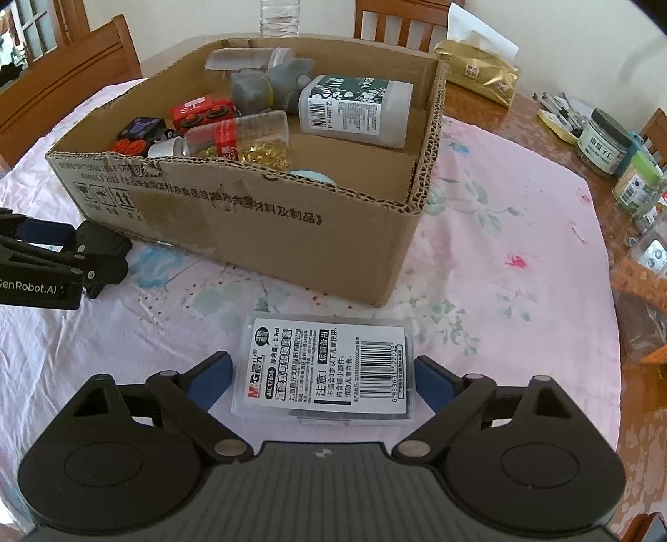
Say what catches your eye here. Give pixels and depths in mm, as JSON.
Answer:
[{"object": "box", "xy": [291, 233], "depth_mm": 134}, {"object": "gold tissue pack", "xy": [479, 70], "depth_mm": 319}, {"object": "white barcode label", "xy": [325, 367], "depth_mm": 151}]

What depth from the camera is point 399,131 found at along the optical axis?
20.2 centimetres

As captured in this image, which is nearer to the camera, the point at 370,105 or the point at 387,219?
the point at 387,219

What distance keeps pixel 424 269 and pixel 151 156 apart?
0.187 m

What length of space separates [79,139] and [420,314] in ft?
0.914

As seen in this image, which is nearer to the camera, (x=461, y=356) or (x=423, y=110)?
(x=461, y=356)

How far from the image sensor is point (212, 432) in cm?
6.1

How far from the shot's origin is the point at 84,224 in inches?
7.55

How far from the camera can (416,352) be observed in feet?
0.524

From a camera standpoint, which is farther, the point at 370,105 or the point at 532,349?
the point at 370,105

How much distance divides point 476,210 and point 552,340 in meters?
0.113

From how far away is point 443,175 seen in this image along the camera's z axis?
236mm

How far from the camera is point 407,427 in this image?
139 millimetres

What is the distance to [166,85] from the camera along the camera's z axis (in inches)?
8.97

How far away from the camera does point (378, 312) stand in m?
0.171

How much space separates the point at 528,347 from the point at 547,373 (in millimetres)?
22

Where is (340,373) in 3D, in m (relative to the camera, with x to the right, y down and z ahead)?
(0.008, 0.043, 0.149)

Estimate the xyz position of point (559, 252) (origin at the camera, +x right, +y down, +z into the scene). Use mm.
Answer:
(194, -28, 201)
